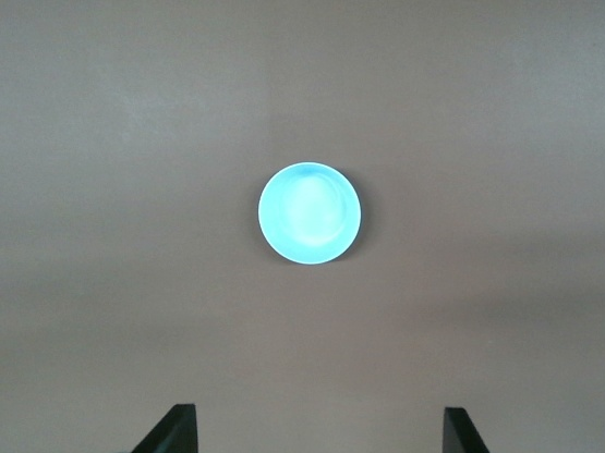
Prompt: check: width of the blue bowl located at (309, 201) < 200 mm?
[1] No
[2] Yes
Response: [2]

